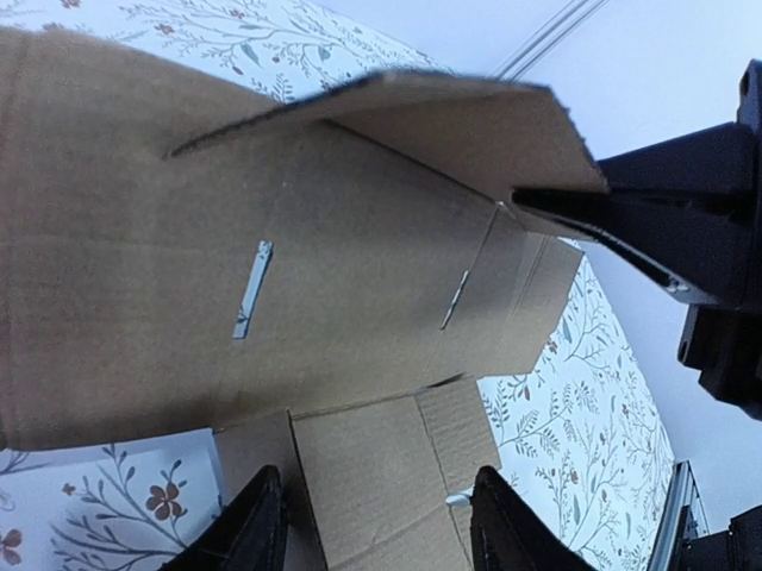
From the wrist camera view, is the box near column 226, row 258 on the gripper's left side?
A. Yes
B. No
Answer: A. Yes
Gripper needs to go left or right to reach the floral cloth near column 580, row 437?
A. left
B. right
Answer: B. right
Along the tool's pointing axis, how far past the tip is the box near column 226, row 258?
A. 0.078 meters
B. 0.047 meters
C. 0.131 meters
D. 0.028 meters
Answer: D. 0.028 meters
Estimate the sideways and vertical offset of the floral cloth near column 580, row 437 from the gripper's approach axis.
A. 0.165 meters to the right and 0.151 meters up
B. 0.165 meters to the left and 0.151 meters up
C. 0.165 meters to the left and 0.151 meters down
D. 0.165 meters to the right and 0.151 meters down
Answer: D. 0.165 meters to the right and 0.151 meters down
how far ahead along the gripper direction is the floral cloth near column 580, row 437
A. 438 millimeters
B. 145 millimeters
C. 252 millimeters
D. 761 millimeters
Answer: B. 145 millimeters
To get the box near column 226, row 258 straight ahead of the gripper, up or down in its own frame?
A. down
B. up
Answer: B. up
